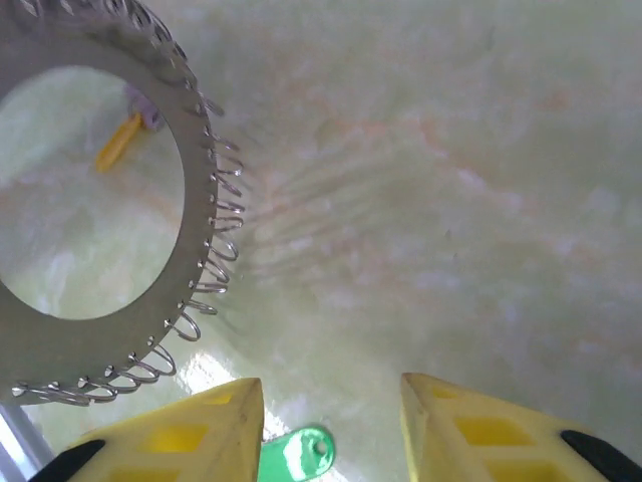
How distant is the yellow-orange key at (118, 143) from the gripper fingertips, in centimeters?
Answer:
24.7
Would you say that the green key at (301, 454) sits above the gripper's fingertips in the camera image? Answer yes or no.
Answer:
no
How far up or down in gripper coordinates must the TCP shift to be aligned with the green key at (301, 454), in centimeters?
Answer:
9.7 down
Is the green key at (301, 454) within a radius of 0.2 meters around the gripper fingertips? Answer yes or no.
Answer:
yes
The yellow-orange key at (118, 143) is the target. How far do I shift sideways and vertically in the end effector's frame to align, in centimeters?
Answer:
14.2 left, 2.2 up
